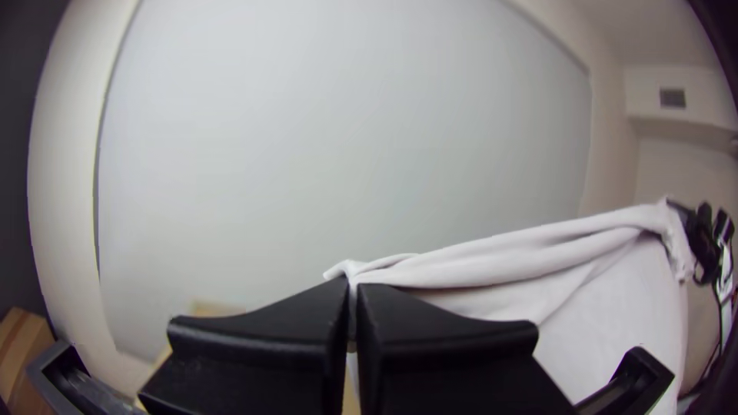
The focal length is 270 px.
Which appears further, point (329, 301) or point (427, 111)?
point (427, 111)

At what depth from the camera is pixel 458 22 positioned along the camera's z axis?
61.8 cm

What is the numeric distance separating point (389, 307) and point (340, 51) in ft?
2.24

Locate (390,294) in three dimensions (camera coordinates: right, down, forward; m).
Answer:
(0.011, 0.025, 0.076)

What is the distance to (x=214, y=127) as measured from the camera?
0.57m

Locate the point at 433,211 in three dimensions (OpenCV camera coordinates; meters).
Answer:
(0.228, 0.003, 0.729)

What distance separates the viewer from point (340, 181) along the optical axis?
0.66 metres

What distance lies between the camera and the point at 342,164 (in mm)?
655

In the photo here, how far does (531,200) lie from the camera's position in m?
0.80

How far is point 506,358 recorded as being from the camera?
0.128 ft

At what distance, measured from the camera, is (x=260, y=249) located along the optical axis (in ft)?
2.16

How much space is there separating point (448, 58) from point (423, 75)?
0.11 m

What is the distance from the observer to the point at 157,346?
0.64 m

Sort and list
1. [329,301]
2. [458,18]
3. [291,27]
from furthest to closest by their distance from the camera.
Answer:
[458,18], [291,27], [329,301]

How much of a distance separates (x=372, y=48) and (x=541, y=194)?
2.529 feet

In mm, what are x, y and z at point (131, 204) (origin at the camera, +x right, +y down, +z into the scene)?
(-630, -17, 563)

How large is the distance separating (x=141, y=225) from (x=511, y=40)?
1.32 metres

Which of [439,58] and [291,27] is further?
[439,58]

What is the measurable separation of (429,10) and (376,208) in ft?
2.03

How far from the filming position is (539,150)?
765 millimetres

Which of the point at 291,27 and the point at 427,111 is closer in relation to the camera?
the point at 291,27

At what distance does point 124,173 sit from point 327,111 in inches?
23.86

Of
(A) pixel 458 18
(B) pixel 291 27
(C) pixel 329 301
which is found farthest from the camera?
(A) pixel 458 18
